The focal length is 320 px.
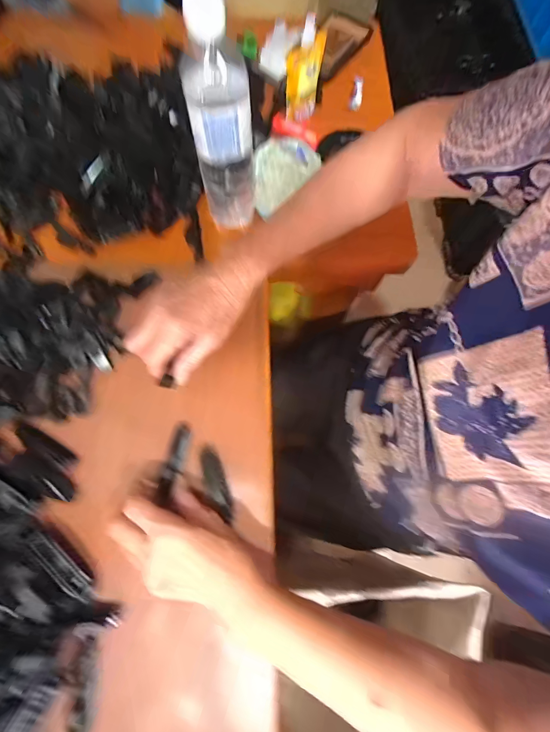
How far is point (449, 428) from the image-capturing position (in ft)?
0.905

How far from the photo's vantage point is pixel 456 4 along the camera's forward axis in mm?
1167

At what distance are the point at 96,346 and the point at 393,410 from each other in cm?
34.3

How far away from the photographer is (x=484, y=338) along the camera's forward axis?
0.297 meters

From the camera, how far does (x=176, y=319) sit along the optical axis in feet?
0.939

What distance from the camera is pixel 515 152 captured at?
0.209 m

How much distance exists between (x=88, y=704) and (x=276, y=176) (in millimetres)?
568

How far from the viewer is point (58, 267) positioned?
1.308 ft

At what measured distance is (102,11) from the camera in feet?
1.598

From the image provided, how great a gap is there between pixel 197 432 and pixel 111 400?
0.107 m

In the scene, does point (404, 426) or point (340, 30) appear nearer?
point (404, 426)

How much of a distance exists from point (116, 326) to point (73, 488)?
18.4 cm

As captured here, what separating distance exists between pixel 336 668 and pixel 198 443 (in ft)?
0.732

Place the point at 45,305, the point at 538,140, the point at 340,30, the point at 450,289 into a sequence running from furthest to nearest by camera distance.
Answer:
the point at 450,289
the point at 340,30
the point at 45,305
the point at 538,140

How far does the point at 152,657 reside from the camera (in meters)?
0.302

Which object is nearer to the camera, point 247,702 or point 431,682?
point 431,682

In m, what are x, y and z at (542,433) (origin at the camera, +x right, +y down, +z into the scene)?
(0.166, 0.042, 0.197)

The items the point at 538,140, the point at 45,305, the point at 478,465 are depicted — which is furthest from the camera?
the point at 45,305

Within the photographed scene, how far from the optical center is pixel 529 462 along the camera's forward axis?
209mm

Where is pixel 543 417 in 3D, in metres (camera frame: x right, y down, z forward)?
(0.168, 0.032, 0.199)

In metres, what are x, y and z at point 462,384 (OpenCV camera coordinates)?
(0.156, 0.016, 0.265)

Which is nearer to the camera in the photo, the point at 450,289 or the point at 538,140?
the point at 538,140

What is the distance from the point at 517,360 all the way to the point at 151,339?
289 mm
